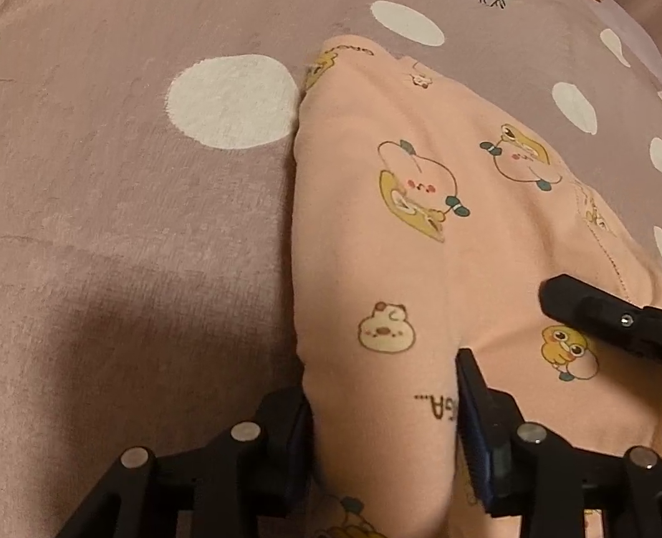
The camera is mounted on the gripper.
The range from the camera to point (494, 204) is 6 in.
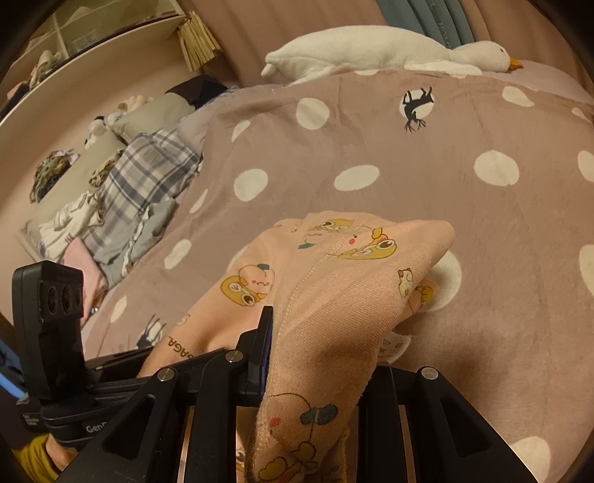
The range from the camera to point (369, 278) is 3 in.
